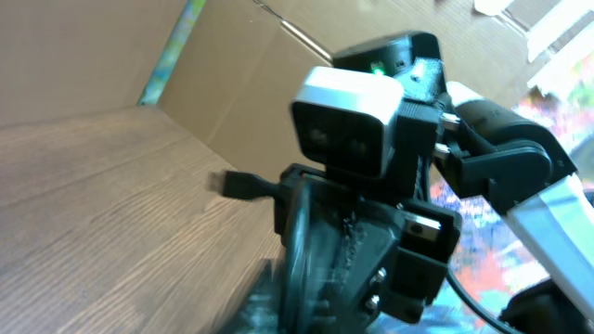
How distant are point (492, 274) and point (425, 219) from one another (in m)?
0.921

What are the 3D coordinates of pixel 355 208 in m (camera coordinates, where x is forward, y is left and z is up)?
(0.155, -0.029, -0.021)

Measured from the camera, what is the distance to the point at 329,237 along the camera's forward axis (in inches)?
5.66

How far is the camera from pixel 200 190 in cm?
77.5

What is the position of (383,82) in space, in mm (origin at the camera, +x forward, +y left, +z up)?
(120, -34, 34)

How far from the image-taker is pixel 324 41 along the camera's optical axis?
0.777 metres

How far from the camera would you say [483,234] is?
84.3 centimetres

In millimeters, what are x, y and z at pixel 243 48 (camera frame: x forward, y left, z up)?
(839, 152, 331)

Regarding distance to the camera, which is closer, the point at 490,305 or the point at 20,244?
the point at 20,244

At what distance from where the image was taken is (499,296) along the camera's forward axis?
0.886 meters

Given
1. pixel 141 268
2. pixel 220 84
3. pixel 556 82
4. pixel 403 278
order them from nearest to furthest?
pixel 403 278
pixel 141 268
pixel 556 82
pixel 220 84

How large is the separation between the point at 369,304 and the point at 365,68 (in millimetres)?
135

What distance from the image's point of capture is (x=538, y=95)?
0.703 meters

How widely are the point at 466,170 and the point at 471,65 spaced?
0.643 meters

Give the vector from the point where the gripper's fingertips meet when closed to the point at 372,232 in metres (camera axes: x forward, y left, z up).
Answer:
(0.047, -0.036, 0.003)

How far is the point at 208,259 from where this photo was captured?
62.4 centimetres

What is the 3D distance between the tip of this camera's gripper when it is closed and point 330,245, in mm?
49

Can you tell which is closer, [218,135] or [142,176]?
[142,176]

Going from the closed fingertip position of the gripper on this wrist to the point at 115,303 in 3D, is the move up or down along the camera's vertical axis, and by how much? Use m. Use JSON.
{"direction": "down", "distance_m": 0.174}

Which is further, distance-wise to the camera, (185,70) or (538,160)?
(185,70)

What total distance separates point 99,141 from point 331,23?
630 mm

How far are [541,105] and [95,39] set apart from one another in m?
1.012

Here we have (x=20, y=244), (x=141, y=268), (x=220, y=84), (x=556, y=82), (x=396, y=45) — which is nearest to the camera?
(x=396, y=45)

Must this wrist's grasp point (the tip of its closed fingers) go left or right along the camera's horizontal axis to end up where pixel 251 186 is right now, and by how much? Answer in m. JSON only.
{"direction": "left", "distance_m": 0.026}

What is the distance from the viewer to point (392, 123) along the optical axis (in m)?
0.115

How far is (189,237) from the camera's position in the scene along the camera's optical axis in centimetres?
64.0

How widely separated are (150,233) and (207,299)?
0.171 meters
